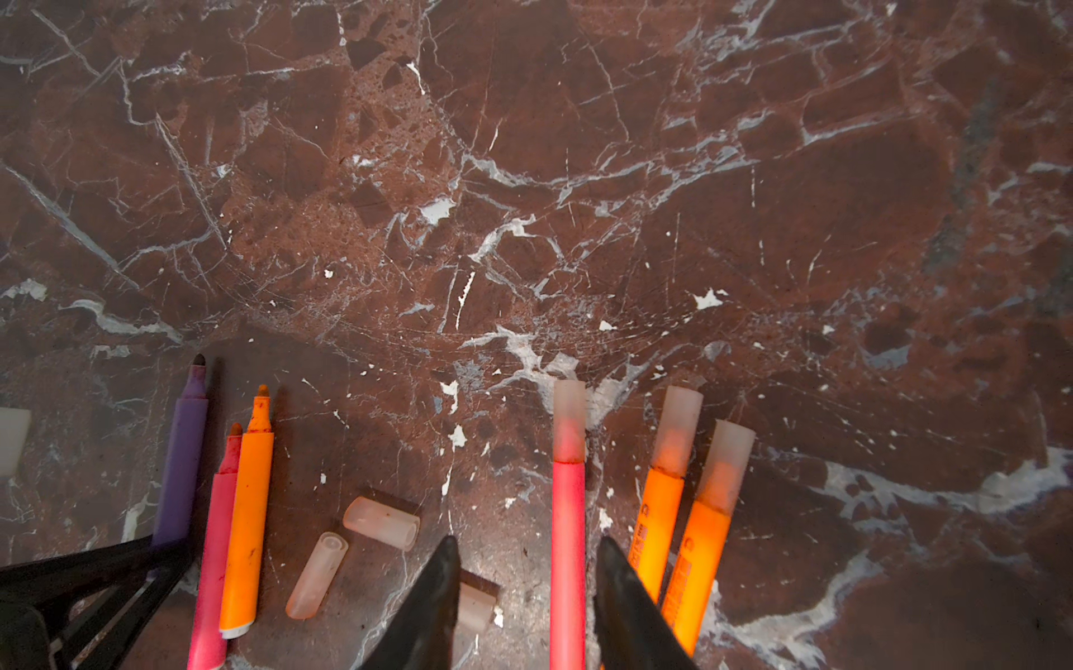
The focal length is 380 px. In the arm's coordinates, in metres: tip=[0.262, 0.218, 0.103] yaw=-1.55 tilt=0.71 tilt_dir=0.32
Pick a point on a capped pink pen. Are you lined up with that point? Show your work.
Capped pink pen: pixel (567, 522)
Going straight down, the gripper lands at: (561, 494)
Offset right in the picture ≈ 0.003 m
Offset up in the picture ≈ -0.012 m
Picture right, in the arm's axes = (cos(yaw), sin(yaw)) = (cos(-1.55), sin(-1.55)) = (0.021, -1.000)
Picture up, in the arm's axes = (-sin(yaw), cos(yaw)) = (1.000, 0.021)
Move = offset right × picture right + offset up × picture up = 0.003 × (0.021, -1.000) + (-0.012) × (1.000, 0.021) = (-0.012, -0.003) m
New position = tip + move = (0.262, 0.218) + (-0.012, -0.003) = (0.250, 0.215) m
Length of the move = √((-0.012)² + (-0.003)²) = 0.012 m
Lined up (within 0.02 m)? 0.012 < 0.02, so yes
